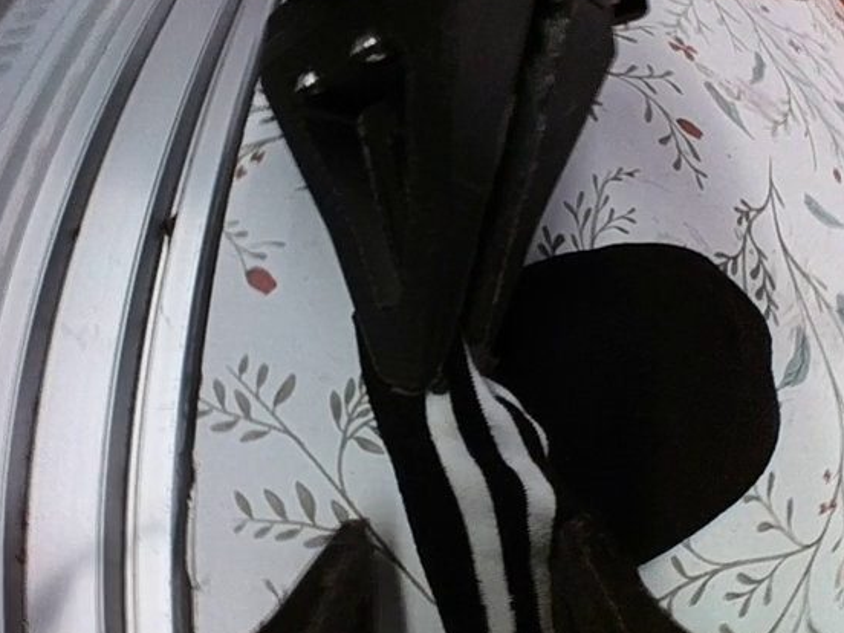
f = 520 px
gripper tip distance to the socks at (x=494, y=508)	1.4 cm
